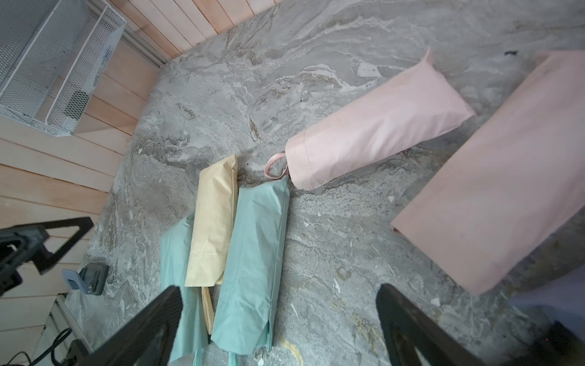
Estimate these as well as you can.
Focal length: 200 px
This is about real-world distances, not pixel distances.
Between the spot at pixel (441, 318) and the spot at pixel (126, 260), how far is it? Roughly is fine. Say it as you would aloud.

twenty-one inches

For my depth test, please say which of the spot at pixel (161, 239) and the spot at pixel (441, 318) is the farther object.

the spot at pixel (161, 239)

Please tell me the depth of the spot at pixel (447, 75) as seen from the camera. Roughly is fine. Say it as you would aloud.

nine inches

Estimate how far from the lens the spot at pixel (126, 260) is. Roughly is fine. Say it as you would aloud.

seventeen inches

